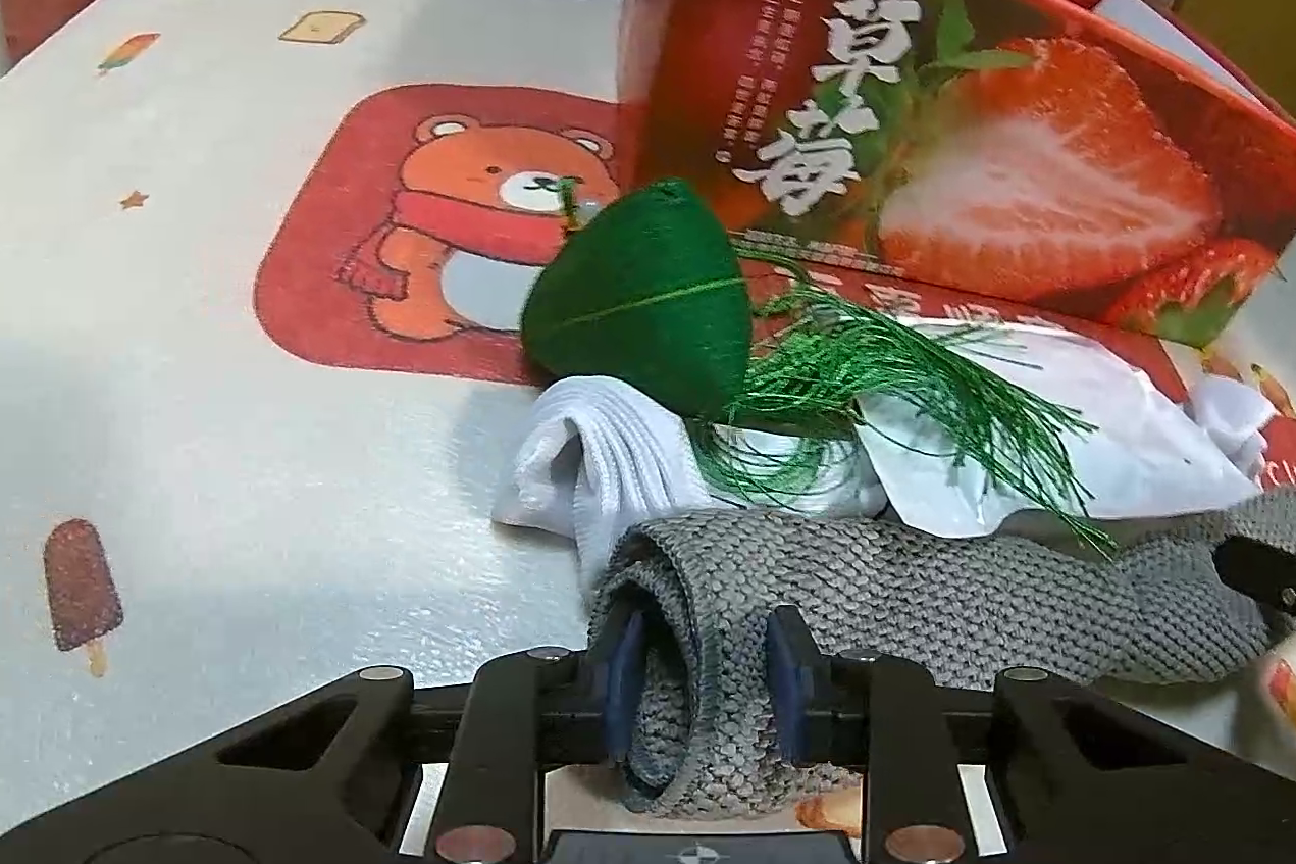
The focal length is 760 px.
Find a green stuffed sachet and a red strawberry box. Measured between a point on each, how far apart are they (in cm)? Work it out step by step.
Green stuffed sachet: pixel (642, 296), depth ~ 17.4 cm
Red strawberry box: pixel (886, 75), depth ~ 21.6 cm
Gap in the image plane ~ 10.9 cm
Depth gap = 21.6 - 17.4 = 4.2 cm
Total distance = sqrt(gap in the image plane**2 + depth gap**2) = sqrt(10.9**2 + 4.2**2) = 11.7 cm
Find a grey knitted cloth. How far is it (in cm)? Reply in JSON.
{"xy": [971, 609], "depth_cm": 16.3}
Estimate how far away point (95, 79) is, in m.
0.26
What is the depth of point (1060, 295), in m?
0.30
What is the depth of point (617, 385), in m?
0.18
